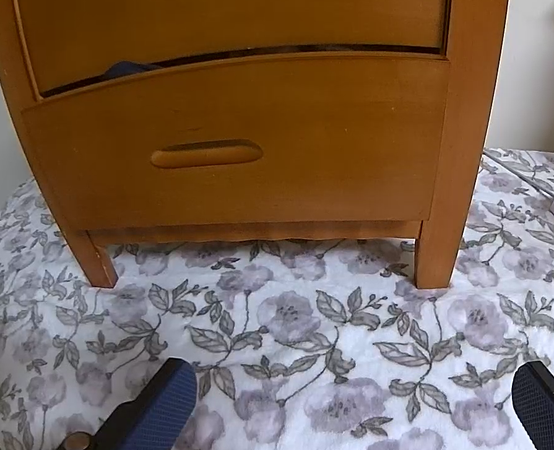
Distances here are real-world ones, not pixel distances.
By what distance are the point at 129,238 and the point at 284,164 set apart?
0.217m

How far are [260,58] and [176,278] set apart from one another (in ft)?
1.030

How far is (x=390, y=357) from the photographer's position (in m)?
0.355

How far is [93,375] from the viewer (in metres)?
0.381

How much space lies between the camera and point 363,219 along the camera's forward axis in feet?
1.129

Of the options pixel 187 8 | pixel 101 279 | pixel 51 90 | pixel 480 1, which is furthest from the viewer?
pixel 101 279

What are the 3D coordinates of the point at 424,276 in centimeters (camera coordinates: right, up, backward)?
(16.5, -5.8, -40.4)

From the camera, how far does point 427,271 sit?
399 mm

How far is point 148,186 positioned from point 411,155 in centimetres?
23.7

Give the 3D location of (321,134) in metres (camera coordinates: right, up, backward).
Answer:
(0.033, 0.071, -0.291)

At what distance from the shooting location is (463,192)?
32.7 centimetres

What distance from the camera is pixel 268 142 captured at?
30.1cm

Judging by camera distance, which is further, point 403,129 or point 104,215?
point 104,215

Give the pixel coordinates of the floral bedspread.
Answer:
(345, 328)

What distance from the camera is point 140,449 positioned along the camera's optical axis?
0.079 metres

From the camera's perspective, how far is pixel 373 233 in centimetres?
37.6

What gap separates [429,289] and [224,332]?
0.241 meters

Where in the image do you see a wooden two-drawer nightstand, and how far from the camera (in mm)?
(246, 62), 260 mm

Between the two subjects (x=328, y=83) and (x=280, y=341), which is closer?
(x=328, y=83)
